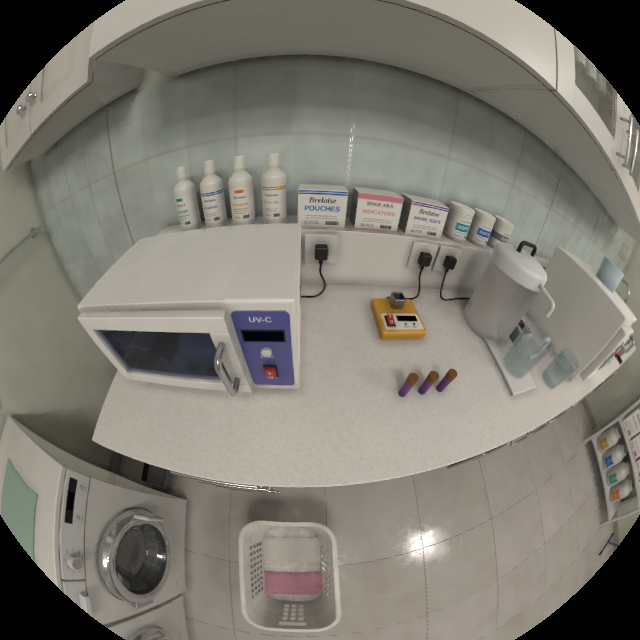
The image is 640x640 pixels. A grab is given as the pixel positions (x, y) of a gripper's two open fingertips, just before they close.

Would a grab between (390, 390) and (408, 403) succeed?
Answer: No

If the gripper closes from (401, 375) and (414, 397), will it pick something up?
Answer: Yes

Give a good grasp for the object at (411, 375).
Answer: [[398, 380], [416, 392]]

